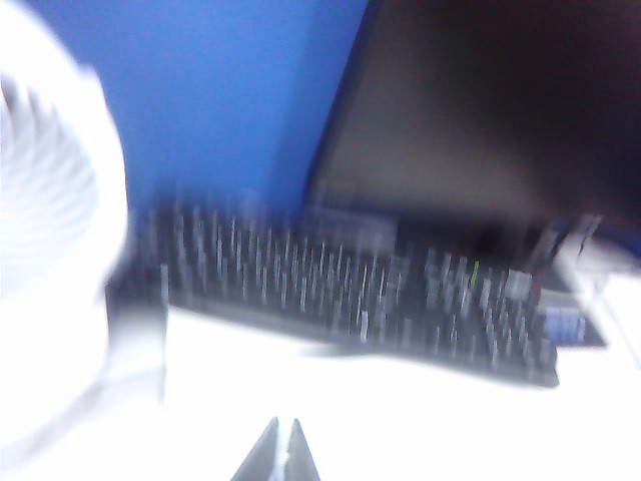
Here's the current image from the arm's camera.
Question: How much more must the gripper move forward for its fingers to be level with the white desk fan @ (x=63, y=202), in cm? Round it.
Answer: 16 cm.

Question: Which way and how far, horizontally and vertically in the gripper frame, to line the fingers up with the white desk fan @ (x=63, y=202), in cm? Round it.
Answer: 14 cm left / 2 cm down.

